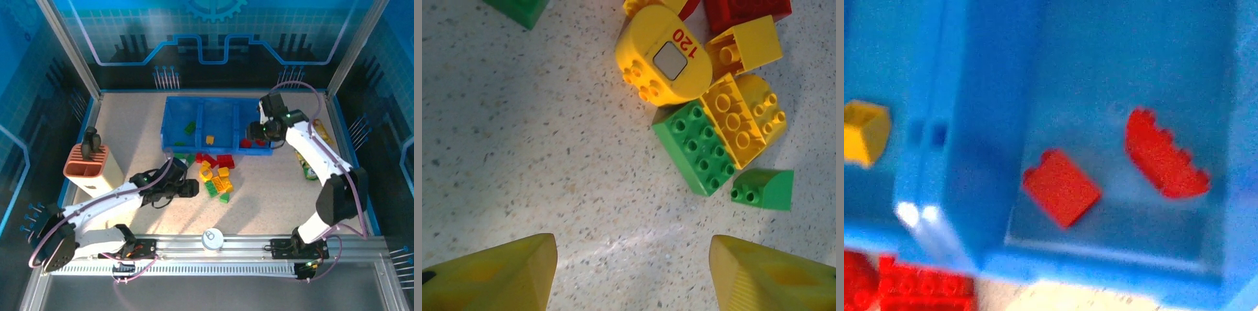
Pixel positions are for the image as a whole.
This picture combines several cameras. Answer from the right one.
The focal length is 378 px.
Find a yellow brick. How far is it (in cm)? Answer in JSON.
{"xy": [856, 128], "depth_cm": 25.3}
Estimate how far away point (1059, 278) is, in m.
0.204
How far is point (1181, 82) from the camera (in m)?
0.244
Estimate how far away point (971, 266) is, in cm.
20.4
